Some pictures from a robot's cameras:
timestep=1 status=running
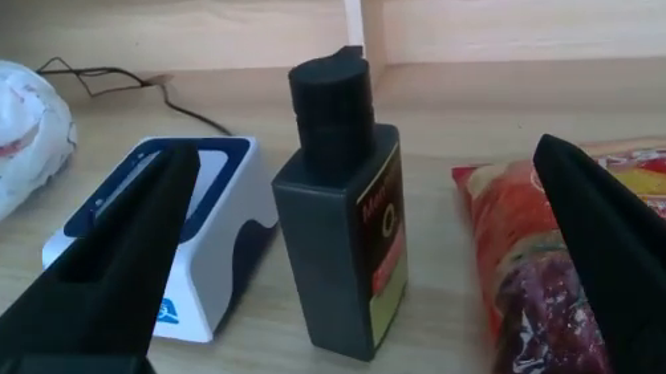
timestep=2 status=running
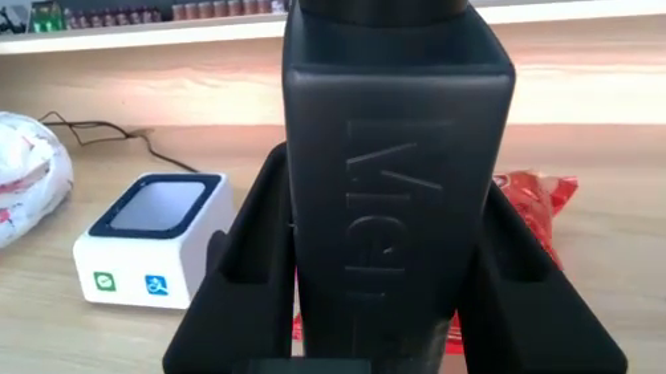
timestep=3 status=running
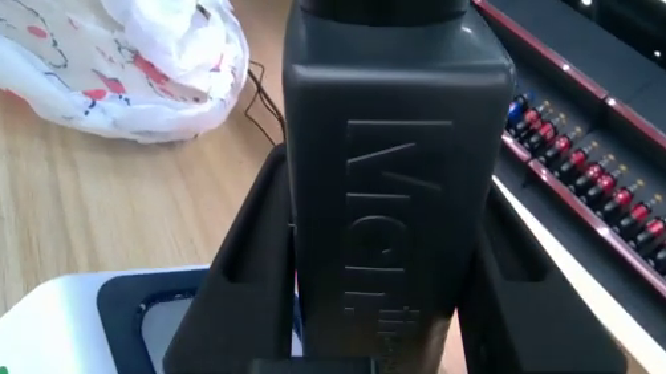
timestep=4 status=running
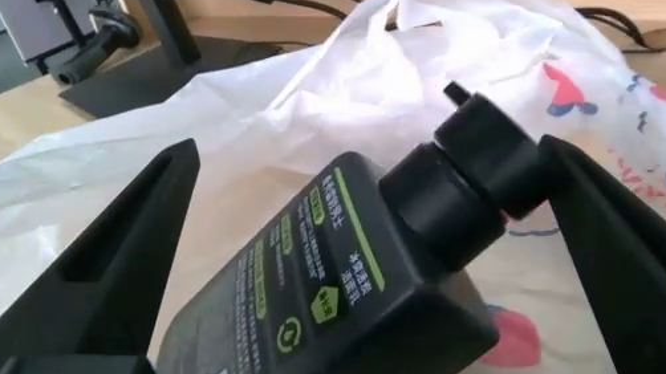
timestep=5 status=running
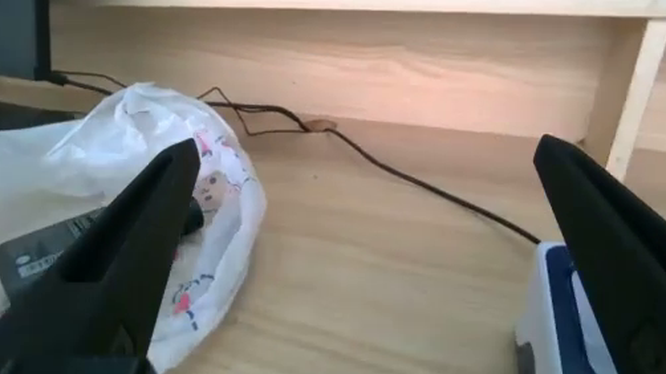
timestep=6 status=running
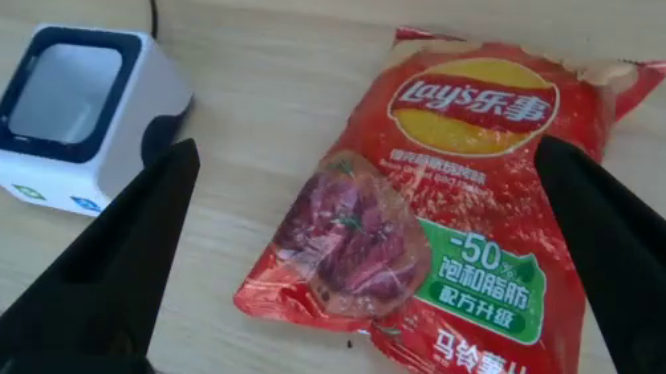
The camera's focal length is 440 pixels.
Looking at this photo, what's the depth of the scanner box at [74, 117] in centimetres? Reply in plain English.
Maybe 26.5 cm.
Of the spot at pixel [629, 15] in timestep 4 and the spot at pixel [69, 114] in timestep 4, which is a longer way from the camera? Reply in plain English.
The spot at pixel [69, 114] in timestep 4 is deeper.
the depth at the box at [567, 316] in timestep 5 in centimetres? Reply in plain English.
About 19.7 cm.
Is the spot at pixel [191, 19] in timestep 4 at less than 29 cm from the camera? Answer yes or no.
no
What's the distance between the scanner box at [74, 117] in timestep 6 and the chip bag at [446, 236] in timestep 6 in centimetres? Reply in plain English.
It comes to 23.2 cm.
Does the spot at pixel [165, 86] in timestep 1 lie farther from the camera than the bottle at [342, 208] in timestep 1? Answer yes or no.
yes
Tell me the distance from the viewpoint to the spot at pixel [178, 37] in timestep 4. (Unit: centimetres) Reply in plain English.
I'd say 47.5 cm.
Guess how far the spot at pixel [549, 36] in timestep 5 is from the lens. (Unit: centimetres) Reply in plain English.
It's 46.2 cm away.
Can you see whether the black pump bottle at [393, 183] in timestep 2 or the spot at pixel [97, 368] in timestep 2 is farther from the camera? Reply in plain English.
It would be the spot at pixel [97, 368] in timestep 2.
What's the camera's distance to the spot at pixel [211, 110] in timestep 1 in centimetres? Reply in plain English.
It's roughly 50.7 cm from the lens.
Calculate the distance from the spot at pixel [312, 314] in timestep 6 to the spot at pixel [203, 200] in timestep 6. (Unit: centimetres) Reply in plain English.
Somewhere around 12.5 cm.
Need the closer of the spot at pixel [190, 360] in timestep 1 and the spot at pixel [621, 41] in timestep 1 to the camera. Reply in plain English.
I'd say the spot at pixel [190, 360] in timestep 1.
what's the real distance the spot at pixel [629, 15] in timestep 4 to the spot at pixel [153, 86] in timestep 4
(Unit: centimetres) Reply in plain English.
Roughly 44.8 cm.
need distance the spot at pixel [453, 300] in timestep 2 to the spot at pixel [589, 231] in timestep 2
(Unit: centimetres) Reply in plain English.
Estimated: 35.3 cm.
